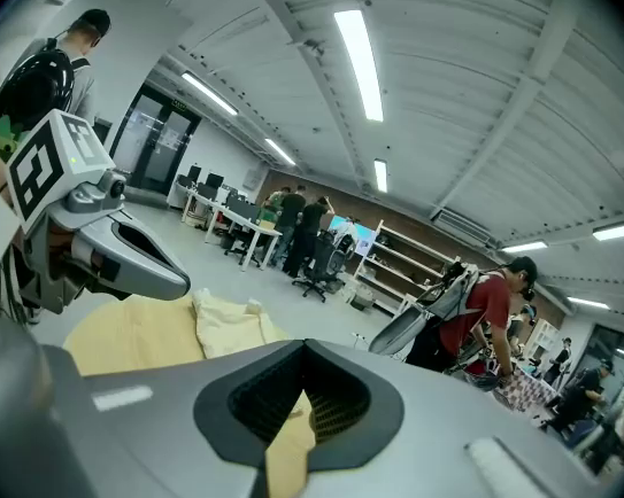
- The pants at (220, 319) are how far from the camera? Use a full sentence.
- The pants at (220, 319) are at a depth of 0.44 metres.
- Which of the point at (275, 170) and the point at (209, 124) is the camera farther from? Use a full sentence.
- Given the point at (275, 170) and the point at (209, 124), the farther one from the lens is the point at (275, 170).
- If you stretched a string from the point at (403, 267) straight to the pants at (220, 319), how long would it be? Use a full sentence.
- As the crow flies, the point at (403, 267) to the pants at (220, 319) is 4.83 metres.
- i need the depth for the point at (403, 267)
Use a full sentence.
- Measured from the camera, the point at (403, 267) is 4.39 metres away.
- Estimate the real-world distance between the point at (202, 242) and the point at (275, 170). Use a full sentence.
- The distance from the point at (202, 242) to the point at (275, 170) is 3.89 metres.
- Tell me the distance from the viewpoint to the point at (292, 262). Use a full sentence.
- The photo places the point at (292, 262) at a depth of 3.70 metres.
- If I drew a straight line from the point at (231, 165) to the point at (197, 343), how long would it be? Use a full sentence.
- The distance separating the point at (231, 165) and the point at (197, 343) is roughly 6.56 metres.
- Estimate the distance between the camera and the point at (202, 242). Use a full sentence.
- The depth of the point at (202, 242) is 3.13 metres.
